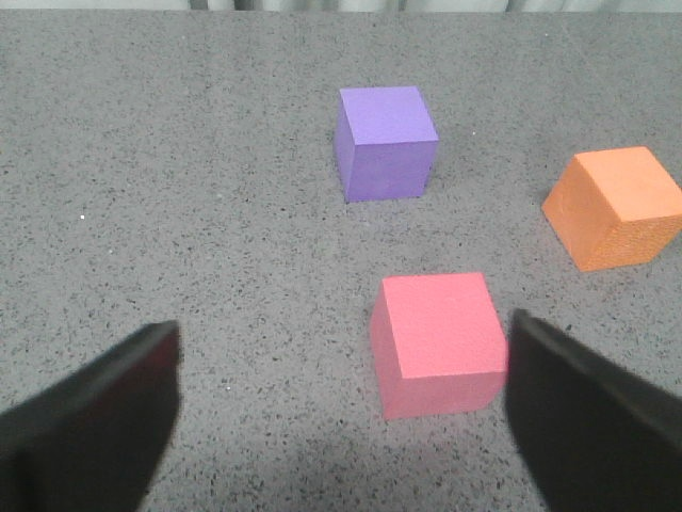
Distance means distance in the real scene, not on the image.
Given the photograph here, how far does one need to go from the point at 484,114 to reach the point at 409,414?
0.985 feet

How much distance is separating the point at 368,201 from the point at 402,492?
0.207m

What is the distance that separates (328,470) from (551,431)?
0.217 metres

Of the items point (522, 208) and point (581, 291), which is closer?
point (581, 291)

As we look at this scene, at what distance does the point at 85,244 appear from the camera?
35.8 cm

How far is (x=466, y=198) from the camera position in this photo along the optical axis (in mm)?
418

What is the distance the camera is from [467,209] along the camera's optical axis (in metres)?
0.411

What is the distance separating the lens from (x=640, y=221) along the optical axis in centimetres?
34.1

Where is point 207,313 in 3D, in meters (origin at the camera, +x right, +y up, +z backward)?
(-0.086, -0.052, -0.335)

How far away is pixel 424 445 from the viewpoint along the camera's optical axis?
0.296 meters

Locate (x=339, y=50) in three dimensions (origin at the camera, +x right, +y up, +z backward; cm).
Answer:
(-0.3, 18.4, -53.2)

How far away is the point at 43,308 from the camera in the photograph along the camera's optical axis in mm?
326

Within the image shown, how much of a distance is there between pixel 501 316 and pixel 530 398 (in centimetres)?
26.5

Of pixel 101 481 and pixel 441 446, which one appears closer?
pixel 101 481

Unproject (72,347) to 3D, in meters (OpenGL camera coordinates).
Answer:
(-0.160, -0.068, -0.313)

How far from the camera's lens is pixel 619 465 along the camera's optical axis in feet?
0.249

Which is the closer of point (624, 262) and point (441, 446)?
point (441, 446)

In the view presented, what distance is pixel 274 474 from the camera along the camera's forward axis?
280mm

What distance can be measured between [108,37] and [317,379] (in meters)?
0.397

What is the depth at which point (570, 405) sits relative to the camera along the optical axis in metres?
0.088

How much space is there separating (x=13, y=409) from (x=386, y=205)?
34.6 cm

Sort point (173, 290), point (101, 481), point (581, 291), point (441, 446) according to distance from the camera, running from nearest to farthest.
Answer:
point (101, 481), point (441, 446), point (173, 290), point (581, 291)

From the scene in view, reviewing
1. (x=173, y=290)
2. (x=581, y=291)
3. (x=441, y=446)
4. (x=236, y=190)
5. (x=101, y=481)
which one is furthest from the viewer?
(x=236, y=190)
